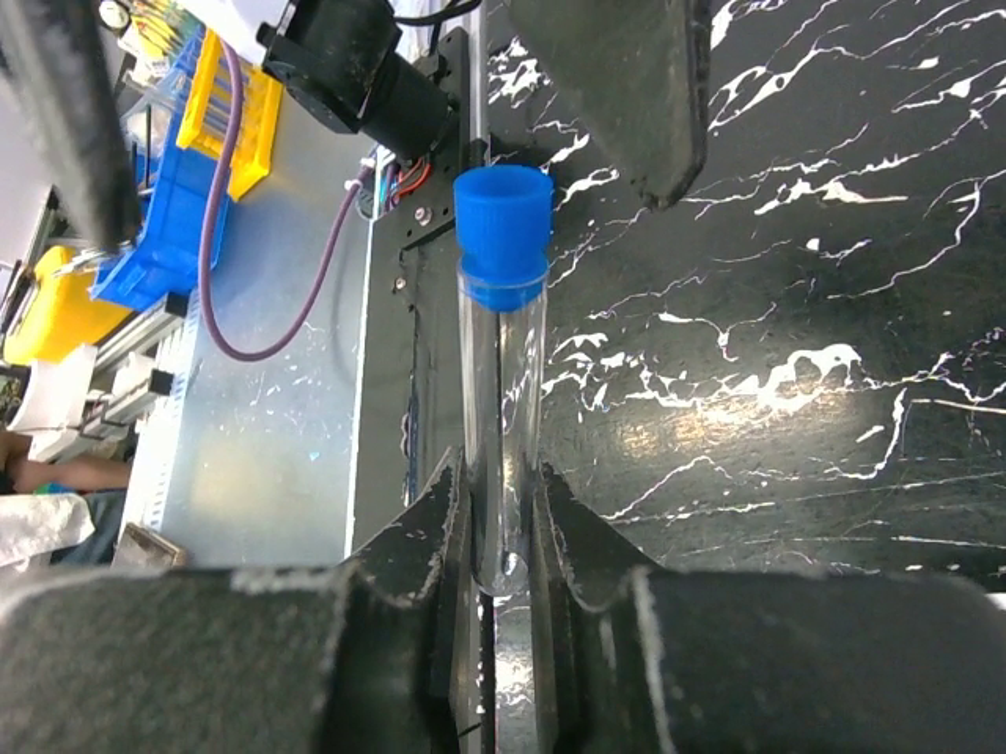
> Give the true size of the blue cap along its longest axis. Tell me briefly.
Measured along its longest side, the blue cap is about 0.018 m.
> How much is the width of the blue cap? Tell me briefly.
The real width of the blue cap is roughly 0.012 m.
